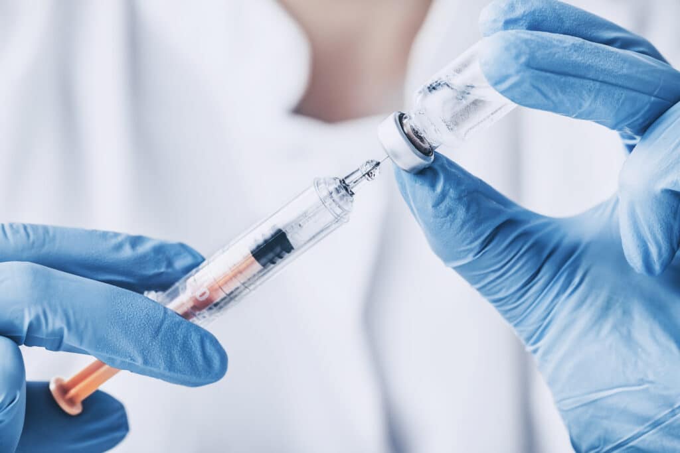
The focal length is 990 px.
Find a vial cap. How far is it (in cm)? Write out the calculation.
Position in the image: (401, 145)
Edge pixels: (383, 120), (420, 170)
Size in the image = √((420 - 383)² + (170 - 120)²) = 62 px
True size ≈ 1.7 cm
Distance = focal length × true size / size in the image = 990 × 1.7 / 62 = 27.1 cm
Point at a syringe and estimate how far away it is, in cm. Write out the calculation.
Position in the image: (240, 266)
Edge pixels: (58, 402), (378, 163)
Size in the image = √((378 - 58)² + (402 - 163)²) = 399 px
True size ≈ 11.8 cm
Distance = focal length × true size / size in the image = 990 × 11.8 / 399 = 29.3 cm
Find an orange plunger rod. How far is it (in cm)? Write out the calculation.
Position in the image: (103, 371)
Edge pixels: (58, 402), (255, 261)
Size in the image = √((255 - 58)² + (402 - 261)²) = 242 px
True size ≈ 7.3 cm
Distance = focal length × true size / size in the image = 990 × 7.3 / 242 = 29.9 cm
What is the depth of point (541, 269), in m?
0.313
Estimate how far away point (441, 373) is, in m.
0.375
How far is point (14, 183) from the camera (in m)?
0.368
